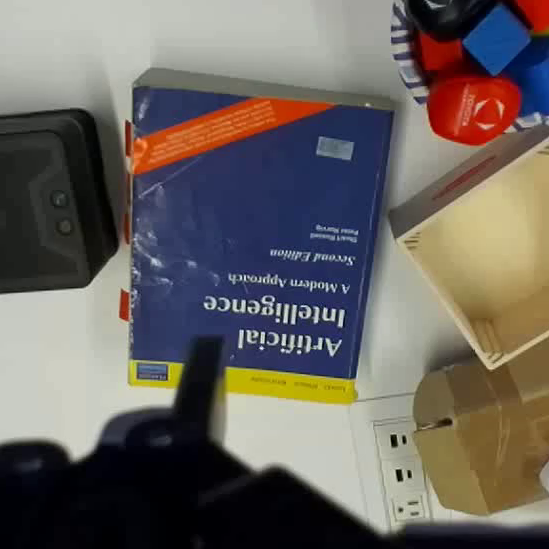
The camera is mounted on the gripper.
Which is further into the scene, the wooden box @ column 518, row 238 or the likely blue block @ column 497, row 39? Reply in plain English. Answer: Between the wooden box @ column 518, row 238 and the likely blue block @ column 497, row 39, the greater distance from the camera belongs to the wooden box.
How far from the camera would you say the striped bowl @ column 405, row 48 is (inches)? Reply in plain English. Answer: Looking through the camera, the striped bowl @ column 405, row 48 is about 19.9 in away.
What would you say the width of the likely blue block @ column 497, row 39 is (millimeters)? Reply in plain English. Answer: The breadth of the likely blue block @ column 497, row 39 is about 34 mm.
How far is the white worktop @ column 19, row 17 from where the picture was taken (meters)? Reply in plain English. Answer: Seen from the camera, the white worktop @ column 19, row 17 lies at a depth of 0.514 m.
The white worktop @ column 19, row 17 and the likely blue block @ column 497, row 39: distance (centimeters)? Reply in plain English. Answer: The real-world distance between the white worktop @ column 19, row 17 and the likely blue block @ column 497, row 39 is approximately 32.4 cm.
